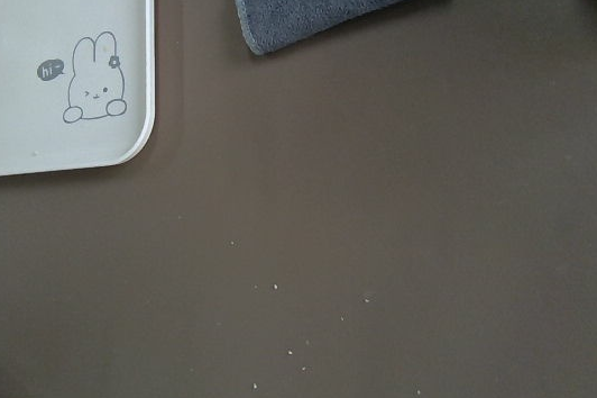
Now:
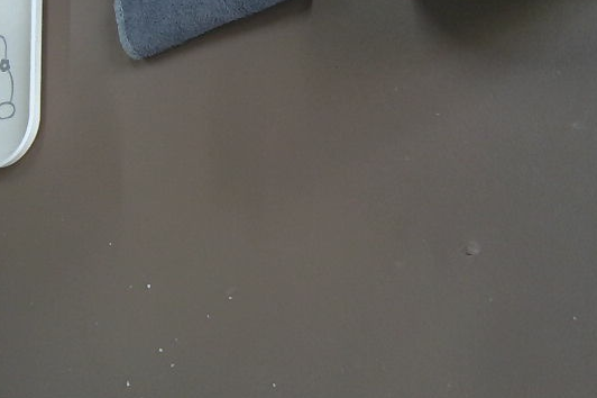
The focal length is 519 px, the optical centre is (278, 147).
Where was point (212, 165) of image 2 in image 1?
[344, 163]
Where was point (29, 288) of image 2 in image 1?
[146, 286]
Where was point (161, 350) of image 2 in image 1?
[290, 352]
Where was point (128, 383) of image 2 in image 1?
[255, 386]
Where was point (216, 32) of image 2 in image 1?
[344, 25]
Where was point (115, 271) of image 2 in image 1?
[238, 270]
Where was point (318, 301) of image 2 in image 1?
[467, 306]
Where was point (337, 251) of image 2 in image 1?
[489, 254]
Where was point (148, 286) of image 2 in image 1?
[275, 286]
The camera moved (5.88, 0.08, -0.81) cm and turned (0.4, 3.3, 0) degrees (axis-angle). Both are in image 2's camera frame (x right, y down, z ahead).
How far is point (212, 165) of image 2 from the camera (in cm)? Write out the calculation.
In image 1: (344, 163)
Lens distortion: small
Without the rotation = (344, 163) rotated by (-0.4, -3.3, 0) degrees = (314, 167)
Disparity in x = 314 - 212 = 102 px
Pixels from centre = 314 - 278 = 36 px
Depth = (focal length · move right - pixels from centre · move ahead) / disparity = (519 · 5.88 - 36 · (-0.81)) / 102 = (3051.72 - (-29.16)) / 102 = 3080.88 / 102 = 30.2 cm
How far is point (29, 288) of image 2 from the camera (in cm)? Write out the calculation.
In image 1: (146, 286)
Lens distortion: small
Without the rotation = (146, 286) rotated by (-0.4, -3.3, 0) degrees = (113, 292)
Disparity in x = 113 - 29 = 84 px
Pixels from centre = 113 - 278 = -165 px
Depth = (focal length · move right - pixels from centre · move ahead) / disparity = (519 · 5.88 - (-165) · (-0.81)) / 84 = (3051.72 - 133.65) / 84 = 2918.07 / 84 = 34.7 cm
